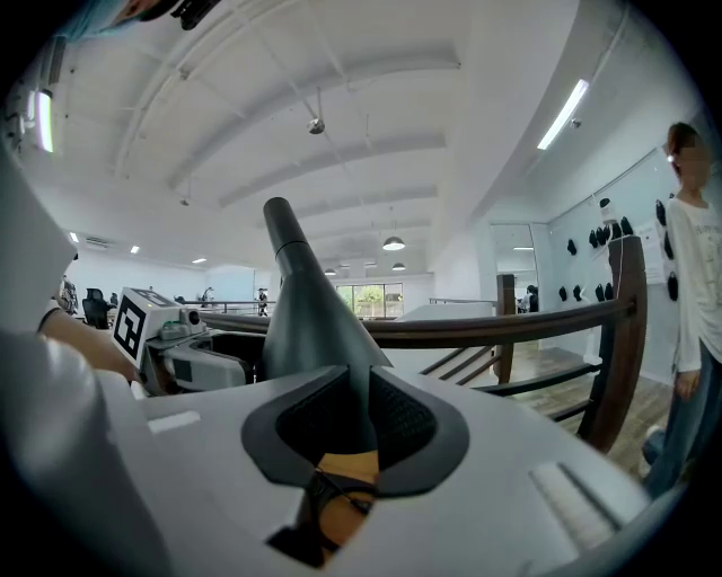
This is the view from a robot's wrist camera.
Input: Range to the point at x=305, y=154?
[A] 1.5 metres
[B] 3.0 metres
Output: B
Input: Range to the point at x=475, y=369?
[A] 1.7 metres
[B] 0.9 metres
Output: A
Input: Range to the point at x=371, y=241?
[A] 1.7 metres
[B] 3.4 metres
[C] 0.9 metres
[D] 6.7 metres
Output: D
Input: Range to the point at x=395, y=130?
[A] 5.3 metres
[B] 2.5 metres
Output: B
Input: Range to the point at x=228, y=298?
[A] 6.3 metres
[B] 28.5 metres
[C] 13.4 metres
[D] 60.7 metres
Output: A
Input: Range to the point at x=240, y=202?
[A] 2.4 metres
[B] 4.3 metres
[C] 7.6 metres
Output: B
